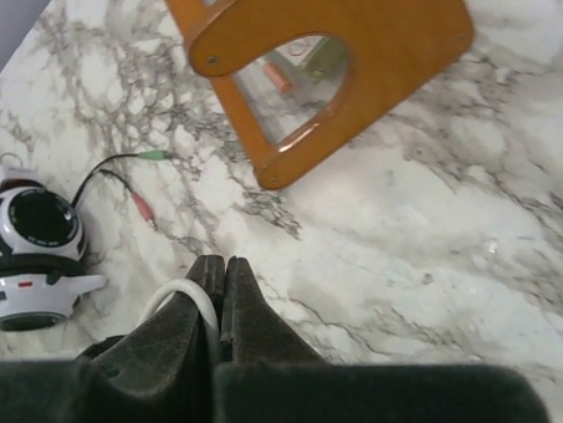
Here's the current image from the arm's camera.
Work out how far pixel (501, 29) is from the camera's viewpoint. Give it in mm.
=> Pixel (501, 29) is at a depth of 390 millimetres.
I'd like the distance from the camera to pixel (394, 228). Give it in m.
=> Pixel (394, 228) lies at roughly 0.387 metres from the camera.
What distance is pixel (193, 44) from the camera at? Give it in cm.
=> The depth of pixel (193, 44) is 28.9 centimetres.
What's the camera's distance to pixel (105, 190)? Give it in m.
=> In camera coordinates, pixel (105, 190) has a depth of 0.551 metres.
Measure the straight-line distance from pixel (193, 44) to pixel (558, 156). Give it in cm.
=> The actual distance between pixel (193, 44) and pixel (558, 156) is close to 23.6 centimetres.
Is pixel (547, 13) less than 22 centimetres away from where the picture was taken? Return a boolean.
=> false
